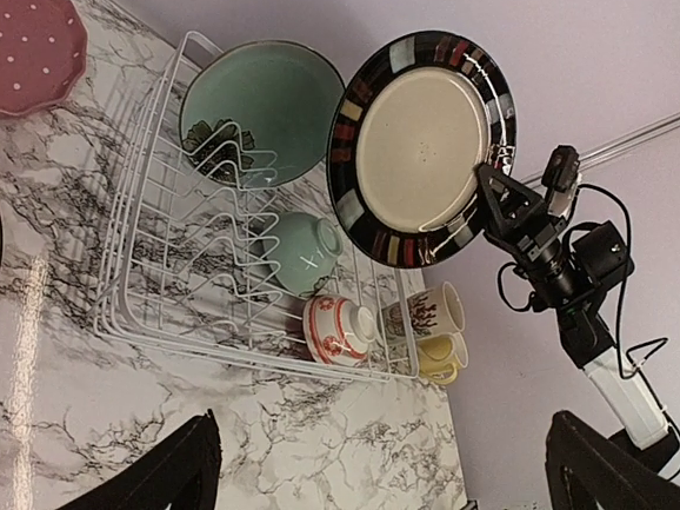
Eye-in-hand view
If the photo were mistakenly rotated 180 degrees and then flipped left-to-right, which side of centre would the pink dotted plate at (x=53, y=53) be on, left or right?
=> Left.
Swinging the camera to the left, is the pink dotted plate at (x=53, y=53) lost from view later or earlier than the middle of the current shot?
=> Later.
